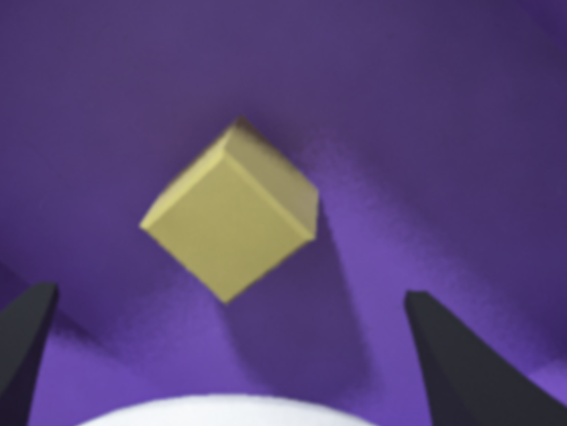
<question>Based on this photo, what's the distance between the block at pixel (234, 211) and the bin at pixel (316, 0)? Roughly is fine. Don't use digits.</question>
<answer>two inches</answer>
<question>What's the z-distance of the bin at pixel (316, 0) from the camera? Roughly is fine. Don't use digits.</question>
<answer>six inches</answer>
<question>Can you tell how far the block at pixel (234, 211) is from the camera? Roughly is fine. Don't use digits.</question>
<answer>five inches</answer>
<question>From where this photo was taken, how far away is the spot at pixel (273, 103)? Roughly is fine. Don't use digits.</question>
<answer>six inches</answer>
